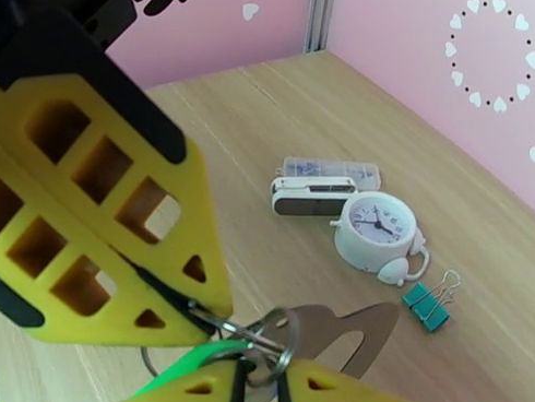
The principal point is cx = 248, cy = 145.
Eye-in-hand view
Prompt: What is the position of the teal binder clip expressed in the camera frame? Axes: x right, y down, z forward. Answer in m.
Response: (0.172, 0.158, 0.424)

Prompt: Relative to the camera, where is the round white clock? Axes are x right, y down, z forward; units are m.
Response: (0.124, 0.088, 0.487)

